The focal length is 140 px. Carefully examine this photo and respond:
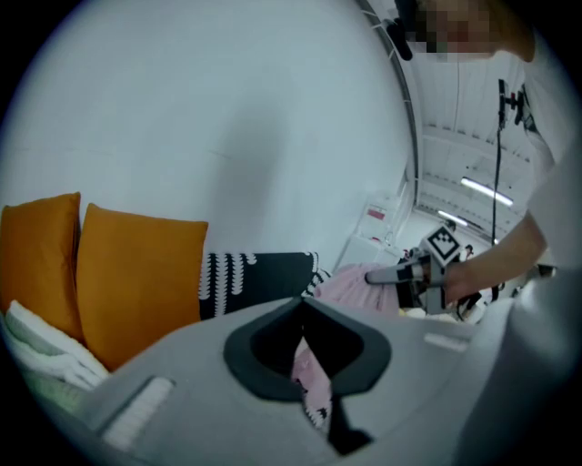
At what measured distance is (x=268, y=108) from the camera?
45.1 centimetres

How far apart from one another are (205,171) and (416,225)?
6.60 metres

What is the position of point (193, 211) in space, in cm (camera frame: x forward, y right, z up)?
(44.8, -38.5, 7.7)

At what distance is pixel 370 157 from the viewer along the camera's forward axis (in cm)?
105.8

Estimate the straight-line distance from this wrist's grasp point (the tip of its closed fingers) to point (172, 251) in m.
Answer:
0.43

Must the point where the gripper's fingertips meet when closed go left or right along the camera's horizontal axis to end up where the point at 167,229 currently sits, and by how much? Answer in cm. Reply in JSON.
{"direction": "left", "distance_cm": 41.2}

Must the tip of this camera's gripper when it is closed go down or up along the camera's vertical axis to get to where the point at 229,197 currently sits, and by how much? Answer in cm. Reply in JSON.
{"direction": "up", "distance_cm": 19.6}

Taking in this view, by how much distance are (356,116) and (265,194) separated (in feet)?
2.90

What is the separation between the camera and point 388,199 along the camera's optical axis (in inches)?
46.20

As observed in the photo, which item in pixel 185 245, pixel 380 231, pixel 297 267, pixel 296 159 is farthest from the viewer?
pixel 380 231

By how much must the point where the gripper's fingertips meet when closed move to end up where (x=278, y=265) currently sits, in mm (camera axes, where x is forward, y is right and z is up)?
(667, -101, -140)

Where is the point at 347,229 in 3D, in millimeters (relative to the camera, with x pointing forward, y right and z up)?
(1277, 512, 20)

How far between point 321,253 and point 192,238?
0.94 metres

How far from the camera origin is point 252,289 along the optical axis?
66.1 cm

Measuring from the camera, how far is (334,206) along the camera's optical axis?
0.99m

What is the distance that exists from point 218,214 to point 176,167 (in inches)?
9.26

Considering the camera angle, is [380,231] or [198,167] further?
[380,231]

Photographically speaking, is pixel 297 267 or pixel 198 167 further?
pixel 297 267

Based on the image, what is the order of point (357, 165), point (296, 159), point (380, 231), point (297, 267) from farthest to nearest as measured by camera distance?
point (380, 231), point (357, 165), point (297, 267), point (296, 159)

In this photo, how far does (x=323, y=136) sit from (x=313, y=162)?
165 mm

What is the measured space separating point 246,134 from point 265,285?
2.395 feet

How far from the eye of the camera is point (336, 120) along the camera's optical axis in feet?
2.22

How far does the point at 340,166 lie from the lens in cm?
85.9

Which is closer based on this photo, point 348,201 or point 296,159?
point 296,159

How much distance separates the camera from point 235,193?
52.9 centimetres

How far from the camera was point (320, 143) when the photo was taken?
2.246 feet

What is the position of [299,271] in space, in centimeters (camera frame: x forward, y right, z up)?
(89.5, 3.2, -26.7)
